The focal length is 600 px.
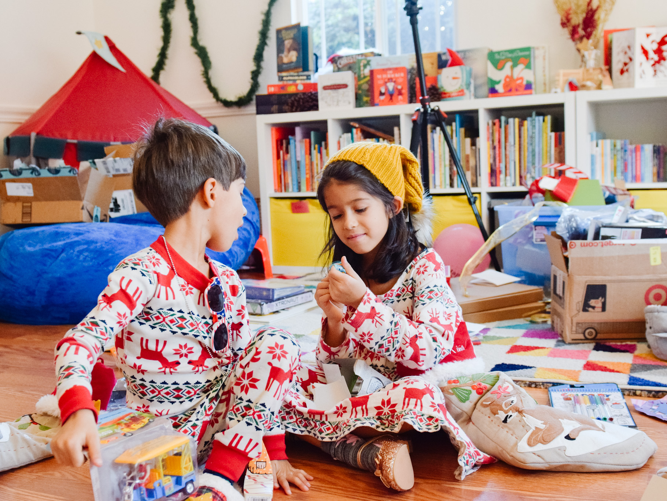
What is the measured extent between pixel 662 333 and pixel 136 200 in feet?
7.19

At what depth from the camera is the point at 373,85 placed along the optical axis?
9.47 feet

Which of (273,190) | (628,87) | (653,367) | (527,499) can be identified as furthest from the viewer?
(273,190)

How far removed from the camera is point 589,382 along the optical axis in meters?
1.37

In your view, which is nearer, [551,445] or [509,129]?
[551,445]

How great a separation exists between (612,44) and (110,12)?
3007mm

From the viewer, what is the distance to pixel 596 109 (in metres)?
2.85

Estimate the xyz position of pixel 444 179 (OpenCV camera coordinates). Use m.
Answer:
(0.53, -0.34, 2.83)

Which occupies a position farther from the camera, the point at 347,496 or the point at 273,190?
the point at 273,190

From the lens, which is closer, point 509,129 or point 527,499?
point 527,499

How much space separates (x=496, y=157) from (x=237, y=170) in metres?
1.96

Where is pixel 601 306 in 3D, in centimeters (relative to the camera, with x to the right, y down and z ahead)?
(76, 16, 171)

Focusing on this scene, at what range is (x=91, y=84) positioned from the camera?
10.4 feet

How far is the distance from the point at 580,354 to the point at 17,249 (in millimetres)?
1932

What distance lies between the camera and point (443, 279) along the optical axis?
118 centimetres

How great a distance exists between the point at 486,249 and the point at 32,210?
6.90 feet

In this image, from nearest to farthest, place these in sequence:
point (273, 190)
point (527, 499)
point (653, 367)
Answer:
point (527, 499)
point (653, 367)
point (273, 190)

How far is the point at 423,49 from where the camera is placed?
3226 millimetres

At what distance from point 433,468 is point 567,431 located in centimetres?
23

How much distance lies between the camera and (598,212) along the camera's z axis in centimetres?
219

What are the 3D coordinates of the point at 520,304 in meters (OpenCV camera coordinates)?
(0.66, 0.19, 2.10)

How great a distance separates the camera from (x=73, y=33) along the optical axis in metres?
3.70

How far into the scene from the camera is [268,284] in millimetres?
2766
